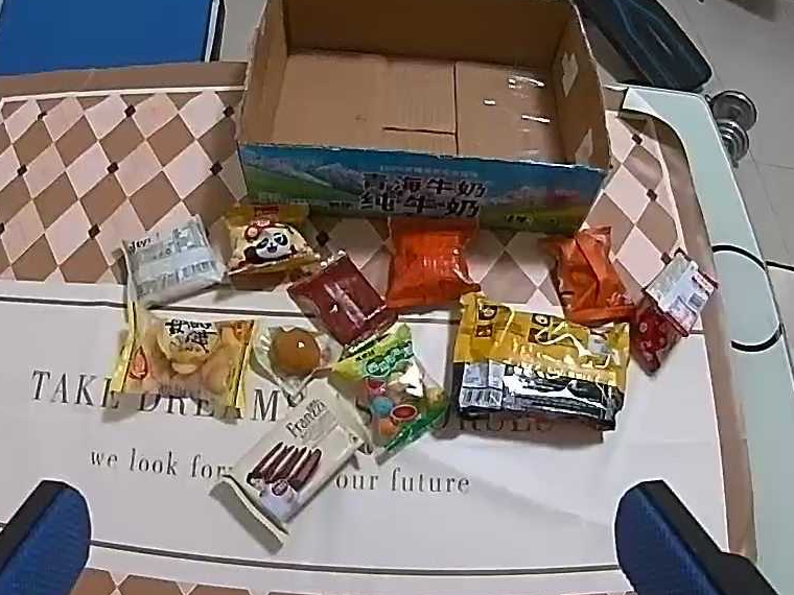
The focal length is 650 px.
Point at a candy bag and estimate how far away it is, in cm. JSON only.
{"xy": [429, 268], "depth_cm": 57.8}
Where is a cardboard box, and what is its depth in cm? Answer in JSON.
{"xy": [389, 94], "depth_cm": 68.5}
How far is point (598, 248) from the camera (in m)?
0.594
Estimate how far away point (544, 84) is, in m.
0.702
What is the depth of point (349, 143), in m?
0.652
